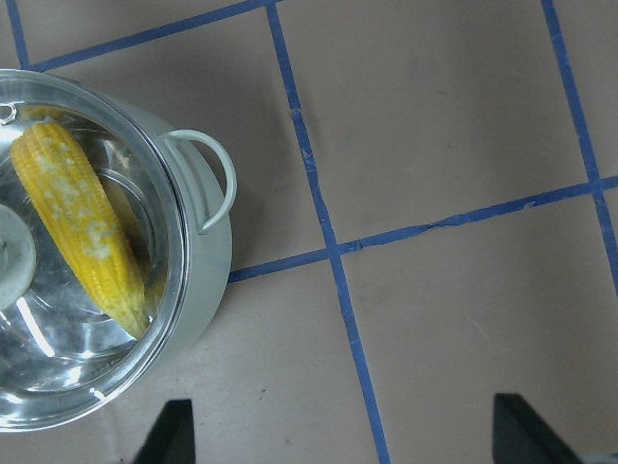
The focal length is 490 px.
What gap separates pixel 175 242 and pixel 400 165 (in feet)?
0.708

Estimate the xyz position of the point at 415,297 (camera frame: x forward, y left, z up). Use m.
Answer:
(0.443, -0.096, -0.059)

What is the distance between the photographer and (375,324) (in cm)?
44.6

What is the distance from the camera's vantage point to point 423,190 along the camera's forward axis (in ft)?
1.442

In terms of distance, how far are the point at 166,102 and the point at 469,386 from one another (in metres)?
0.380

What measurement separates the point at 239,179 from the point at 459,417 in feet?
0.966

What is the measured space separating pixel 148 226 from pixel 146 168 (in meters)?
0.099

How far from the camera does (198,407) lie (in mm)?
461

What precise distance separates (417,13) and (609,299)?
0.304 meters

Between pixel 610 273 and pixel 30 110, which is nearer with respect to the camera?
pixel 30 110

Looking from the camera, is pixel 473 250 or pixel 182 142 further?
pixel 473 250

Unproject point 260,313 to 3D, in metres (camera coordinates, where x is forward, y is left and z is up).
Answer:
(0.454, 0.045, -0.075)

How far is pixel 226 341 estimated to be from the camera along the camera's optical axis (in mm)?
458

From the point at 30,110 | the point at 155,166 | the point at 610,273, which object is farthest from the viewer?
the point at 610,273

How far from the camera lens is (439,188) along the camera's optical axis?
17.25 inches

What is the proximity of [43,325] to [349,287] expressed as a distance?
267 mm

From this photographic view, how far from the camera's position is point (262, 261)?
0.453 metres

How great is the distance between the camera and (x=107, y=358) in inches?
15.90

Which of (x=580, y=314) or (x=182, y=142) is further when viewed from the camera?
(x=580, y=314)

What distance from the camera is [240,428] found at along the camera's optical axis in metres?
0.459

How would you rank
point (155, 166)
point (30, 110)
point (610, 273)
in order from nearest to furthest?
point (155, 166) < point (30, 110) < point (610, 273)

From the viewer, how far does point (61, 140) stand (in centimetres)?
37.8

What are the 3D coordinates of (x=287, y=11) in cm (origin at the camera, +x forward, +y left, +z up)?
(44.4, 2.0, 20.2)
